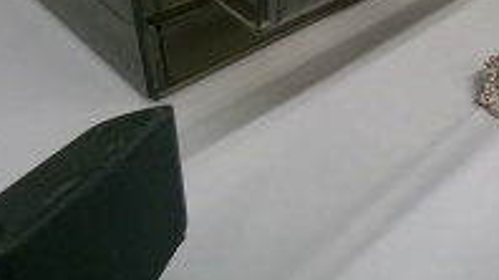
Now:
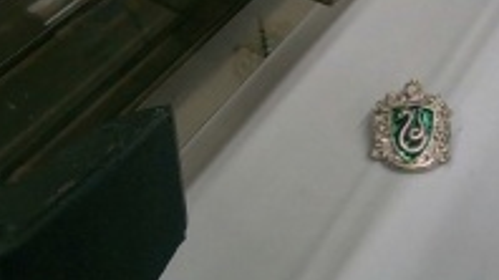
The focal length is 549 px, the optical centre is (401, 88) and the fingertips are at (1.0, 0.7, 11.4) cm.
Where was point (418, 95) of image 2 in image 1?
out of view
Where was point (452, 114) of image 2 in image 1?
out of view
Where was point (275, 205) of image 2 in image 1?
[384, 120]
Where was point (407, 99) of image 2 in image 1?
out of view
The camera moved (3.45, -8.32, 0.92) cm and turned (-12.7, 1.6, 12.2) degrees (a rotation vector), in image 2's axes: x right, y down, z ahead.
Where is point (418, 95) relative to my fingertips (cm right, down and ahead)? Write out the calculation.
In image 1: out of view, so can't triangulate
Estimated depth ≈ 23.6 cm
Right of the camera = (x - centre x) × depth / focal length = (418 - 401) × 23.6 / 549 = 0.7 cm
Down from the camera = (y - centre y) × depth / focal length = (95 - 88) × 23.6 / 549 = 0.3 cm
Offset = (right, down, depth) - fingertips = (0.7, 0.3, 23.6) - (1.0, 0.7, 11.4) = (-0.3, -0.4, 12.2) cm
Is that point where the fingertips would close? no
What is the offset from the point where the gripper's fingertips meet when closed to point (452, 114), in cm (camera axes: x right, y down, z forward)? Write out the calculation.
In image 1: out of view, so can't triangulate
Estimated depth ≈ 24.9 cm
Right of the camera = (x - centre x) × depth / focal length = (452 - 401) × 24.9 / 549 = 2.3 cm
Down from the camera = (y - centre y) × depth / focal length = (114 - 88) × 24.9 / 549 = 1.2 cm
Offset = (right, down, depth) - fingertips = (2.3, 1.2, 24.9) - (1.0, 0.7, 11.4) = (1.3, 0.5, 13.5) cm
Is that point where the fingertips would close? no
